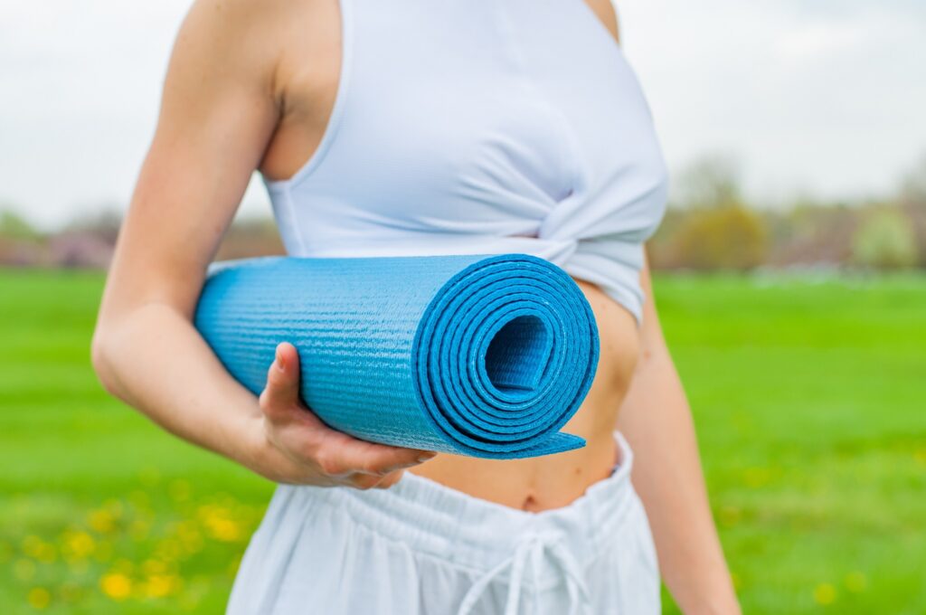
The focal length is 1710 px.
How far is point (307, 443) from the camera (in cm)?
119.6
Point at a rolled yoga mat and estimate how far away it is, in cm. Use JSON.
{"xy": [415, 345], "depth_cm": 110.7}
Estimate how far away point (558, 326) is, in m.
1.16
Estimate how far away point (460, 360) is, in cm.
112.0
